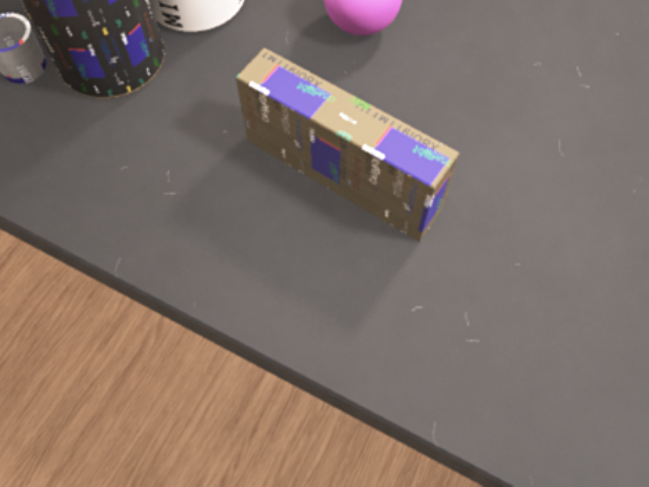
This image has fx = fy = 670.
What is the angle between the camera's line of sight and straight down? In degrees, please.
26°
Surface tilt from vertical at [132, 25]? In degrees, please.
0°
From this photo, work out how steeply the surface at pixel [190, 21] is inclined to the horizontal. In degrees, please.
90°
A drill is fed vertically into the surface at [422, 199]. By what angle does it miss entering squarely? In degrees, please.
90°
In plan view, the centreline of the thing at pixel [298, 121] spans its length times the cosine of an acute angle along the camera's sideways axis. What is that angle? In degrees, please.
34°
